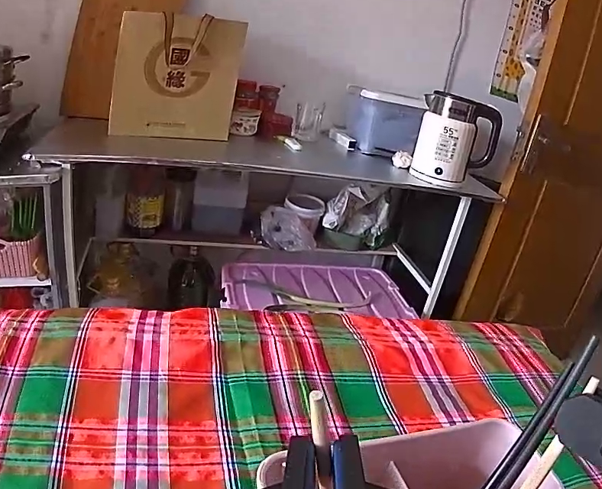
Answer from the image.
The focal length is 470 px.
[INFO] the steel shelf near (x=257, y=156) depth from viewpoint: 112.1 centimeters
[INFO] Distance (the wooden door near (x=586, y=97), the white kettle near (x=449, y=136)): 52.0 centimeters
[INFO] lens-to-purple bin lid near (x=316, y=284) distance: 140.1 centimeters
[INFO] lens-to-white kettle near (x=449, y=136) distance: 113.0 centimeters
